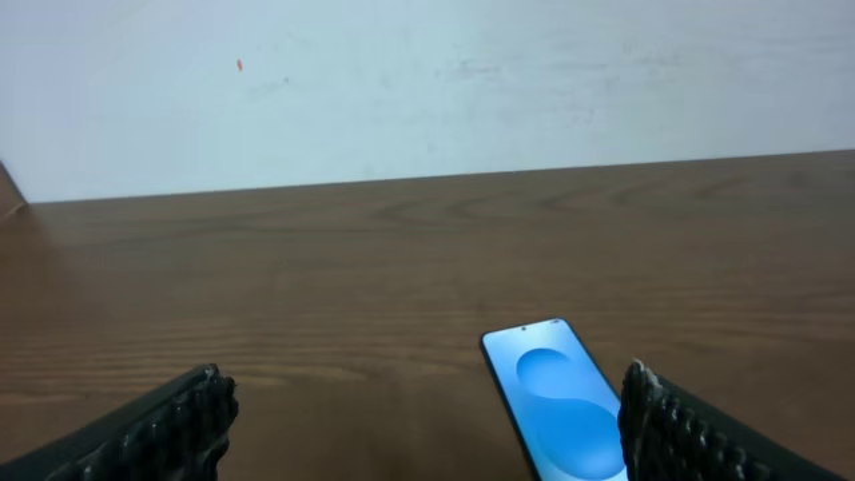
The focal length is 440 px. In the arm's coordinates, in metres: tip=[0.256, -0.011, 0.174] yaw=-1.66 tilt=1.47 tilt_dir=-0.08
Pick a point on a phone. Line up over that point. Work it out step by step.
Phone: at (563, 402)
Spot straight below the gripper: below the image
Error right in the image ≈ 0.080 m
Error up in the image ≈ 0.127 m
Image right, in the arm's axes = (cos(yaw), sin(yaw)) = (cos(-1.66), sin(-1.66)) = (-0.089, -0.996)
Image up, in the arm's axes = (-sin(yaw), cos(yaw)) = (0.996, -0.089)
Move = error right · image right + error up · image up = 0.080 · (-0.089, -0.996) + 0.127 · (0.996, -0.089) = (0.119, -0.091) m
Target = tip + move = (0.256, -0.011) + (0.119, -0.091) = (0.375, -0.102) m
Distance to move = √(0.119² + (-0.091)²) = 0.150 m
Lined up already (within 0.02 m)? 0.150 ≥ 0.02, so no
